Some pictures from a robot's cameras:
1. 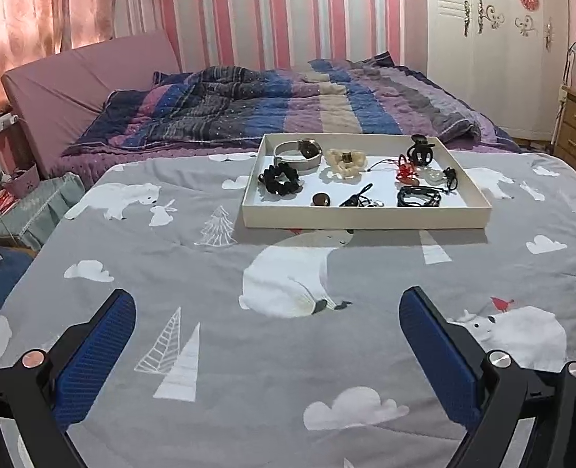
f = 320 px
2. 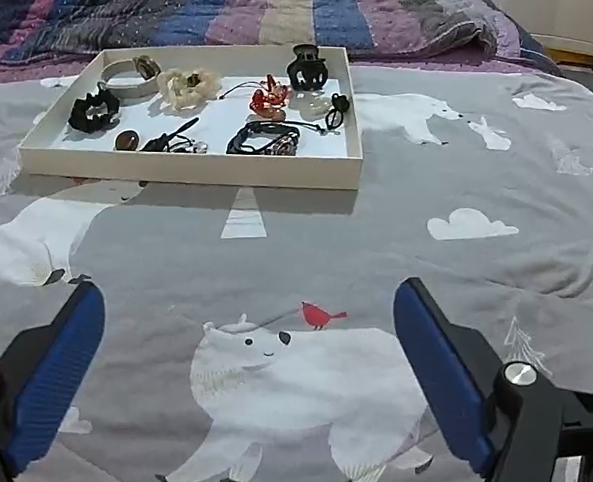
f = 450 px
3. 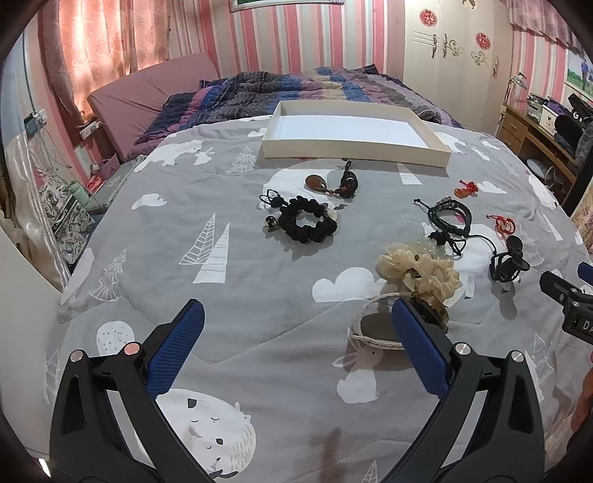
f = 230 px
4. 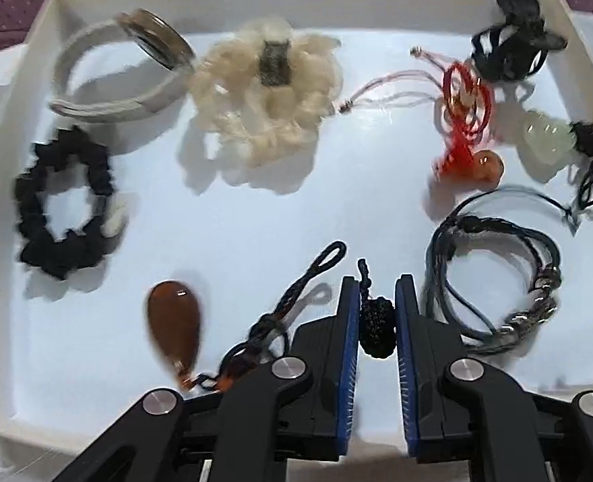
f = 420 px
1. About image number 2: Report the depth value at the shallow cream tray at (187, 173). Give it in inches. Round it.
15 in
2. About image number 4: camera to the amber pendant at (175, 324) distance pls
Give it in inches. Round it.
6 in
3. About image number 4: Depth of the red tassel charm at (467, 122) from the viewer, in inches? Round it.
8 in
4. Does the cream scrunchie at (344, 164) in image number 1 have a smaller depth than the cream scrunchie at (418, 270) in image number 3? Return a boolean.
False
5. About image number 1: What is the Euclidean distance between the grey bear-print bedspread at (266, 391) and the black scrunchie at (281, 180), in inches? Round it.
13 in
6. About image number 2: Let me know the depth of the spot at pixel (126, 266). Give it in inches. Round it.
13 in
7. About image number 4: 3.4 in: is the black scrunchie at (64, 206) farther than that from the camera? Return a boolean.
True
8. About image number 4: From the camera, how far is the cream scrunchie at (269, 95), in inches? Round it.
8 in
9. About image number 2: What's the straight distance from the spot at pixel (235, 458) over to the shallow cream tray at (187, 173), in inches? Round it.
10 in
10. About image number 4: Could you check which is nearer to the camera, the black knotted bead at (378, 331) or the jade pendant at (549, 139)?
The black knotted bead
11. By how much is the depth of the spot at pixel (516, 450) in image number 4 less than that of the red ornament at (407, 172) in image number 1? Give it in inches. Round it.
17 in
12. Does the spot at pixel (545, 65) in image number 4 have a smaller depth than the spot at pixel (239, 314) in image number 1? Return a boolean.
True
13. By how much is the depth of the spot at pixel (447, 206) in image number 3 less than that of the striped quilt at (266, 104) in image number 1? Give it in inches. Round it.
51 in
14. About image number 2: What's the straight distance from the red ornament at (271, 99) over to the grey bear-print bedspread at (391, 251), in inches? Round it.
9 in
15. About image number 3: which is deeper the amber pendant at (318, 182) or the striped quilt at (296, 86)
The striped quilt
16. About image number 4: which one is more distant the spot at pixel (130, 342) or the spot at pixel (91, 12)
The spot at pixel (91, 12)
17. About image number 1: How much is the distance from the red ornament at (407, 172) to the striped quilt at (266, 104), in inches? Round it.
49 in
